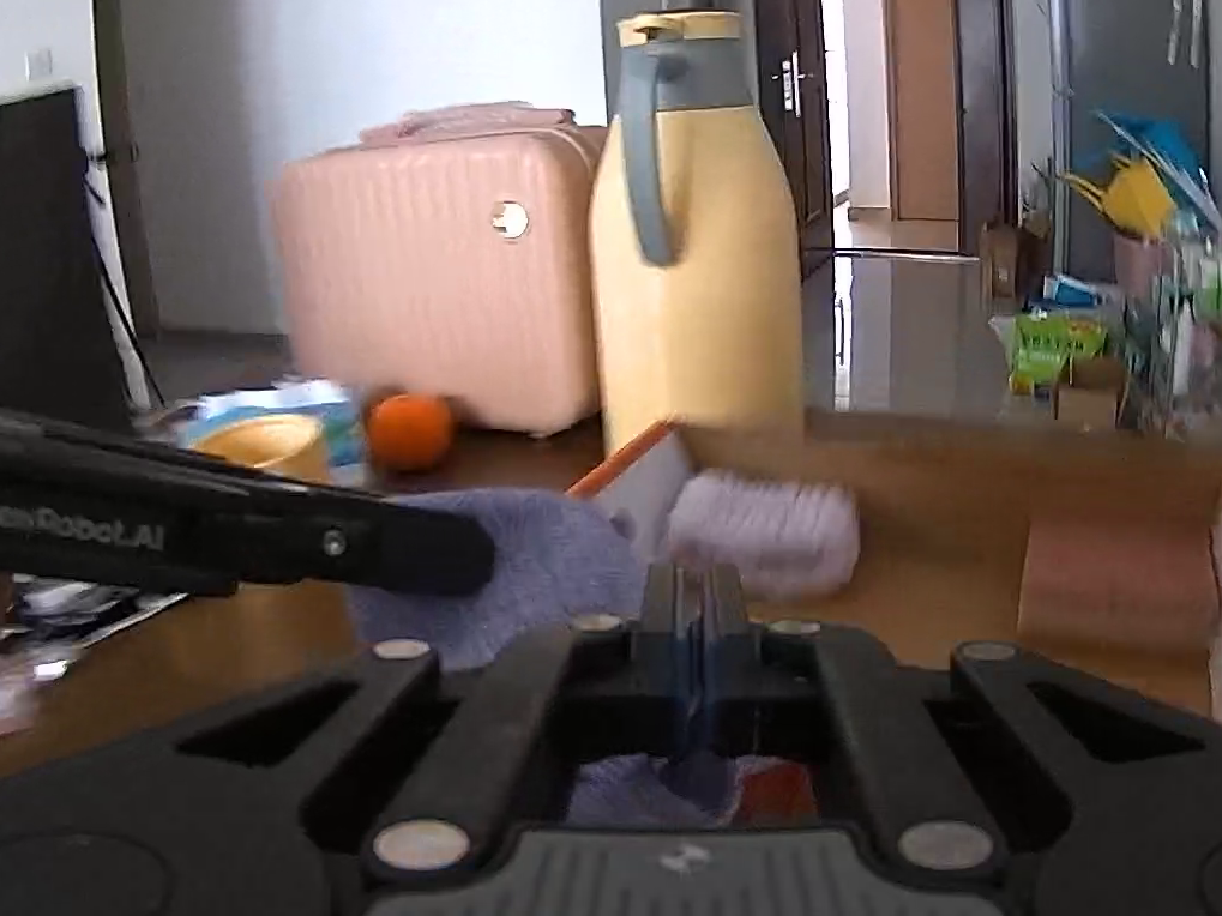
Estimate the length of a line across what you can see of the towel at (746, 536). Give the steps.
True size ≈ 10.3 cm
Endpoints: (667, 525), (860, 552)
Size in pixels = sqrt((860 - 667)^2 + (552 - 525)^2) = 195 px
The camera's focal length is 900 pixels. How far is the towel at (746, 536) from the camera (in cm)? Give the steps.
Depth = focal length * true size / size in pixels = 900 * 10.3 / 195 = 47.5 cm
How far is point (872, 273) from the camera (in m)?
4.531
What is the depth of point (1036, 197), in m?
4.124
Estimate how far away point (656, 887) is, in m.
0.055
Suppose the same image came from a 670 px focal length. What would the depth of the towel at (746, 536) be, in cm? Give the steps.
Depth = focal length * true size / size in pixels = 670 * 10.3 / 195 = 35.4 cm
